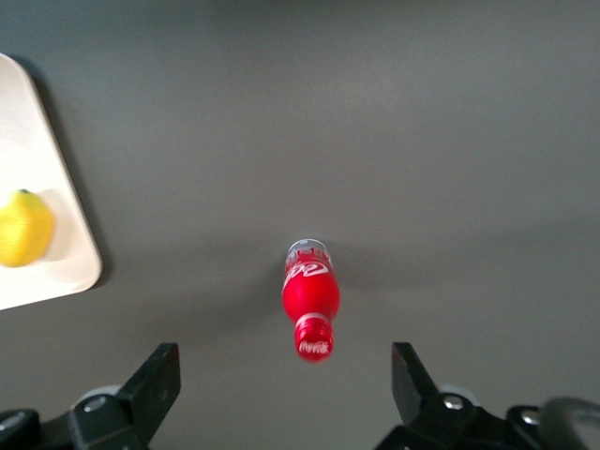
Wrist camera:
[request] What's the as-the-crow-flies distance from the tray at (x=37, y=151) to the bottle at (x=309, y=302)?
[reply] Approximately 0.335 metres
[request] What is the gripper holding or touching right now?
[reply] Nothing
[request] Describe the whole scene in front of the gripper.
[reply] A small red bottle with white lettering sits on a plain grey surface between two black gripper fingers. To the left, a pale tray or board with a yellow, lemon-like object on it is partly out of view. The rest of the surface is empty apart from soft shadows.
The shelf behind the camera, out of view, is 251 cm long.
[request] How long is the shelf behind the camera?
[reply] 251 cm
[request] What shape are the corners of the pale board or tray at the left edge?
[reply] Its visible corners are rounded.
